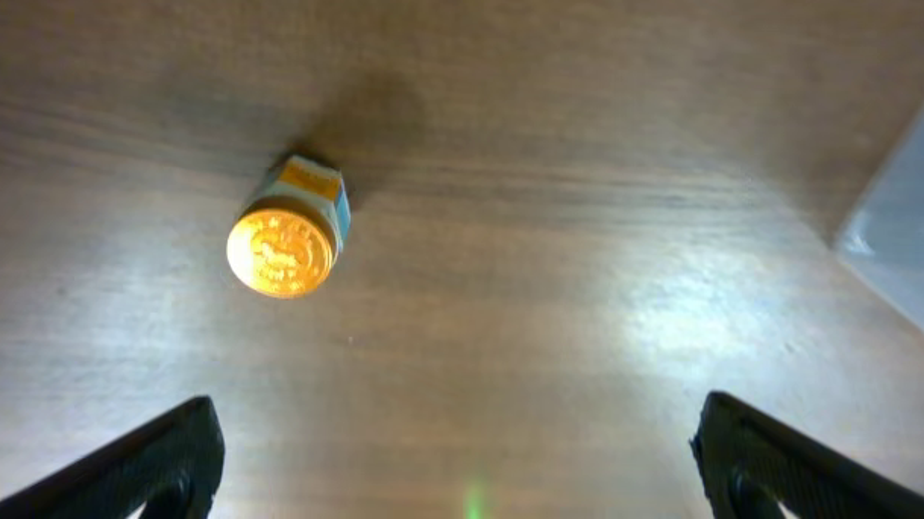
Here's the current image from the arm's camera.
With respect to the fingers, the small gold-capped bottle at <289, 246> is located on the left.
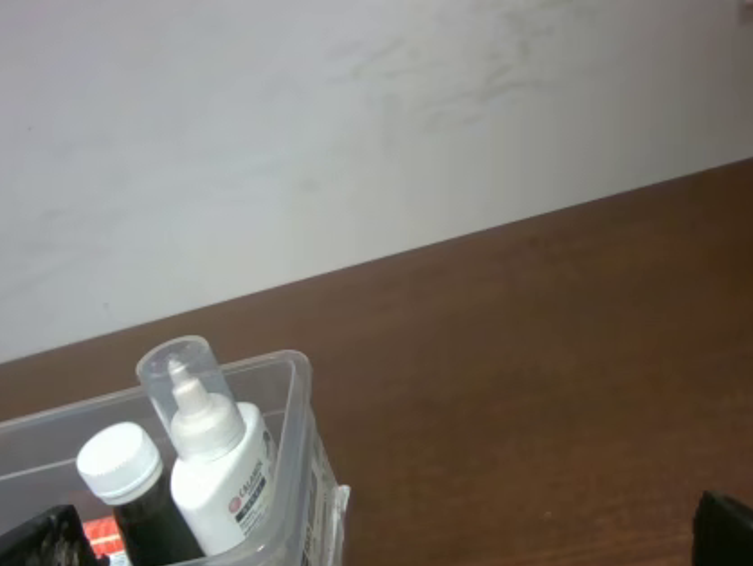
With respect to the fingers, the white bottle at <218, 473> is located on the left.
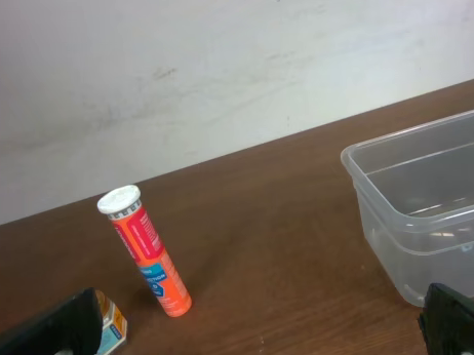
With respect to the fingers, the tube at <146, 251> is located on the left.
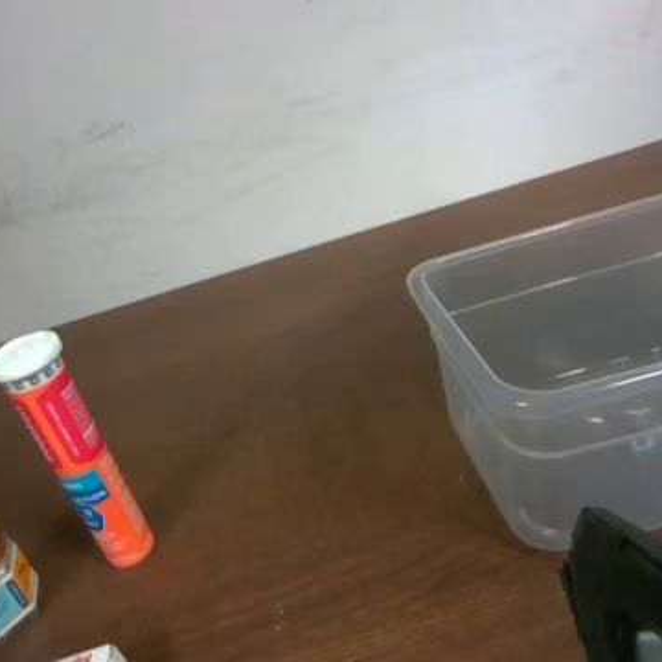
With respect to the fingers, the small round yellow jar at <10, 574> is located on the left.
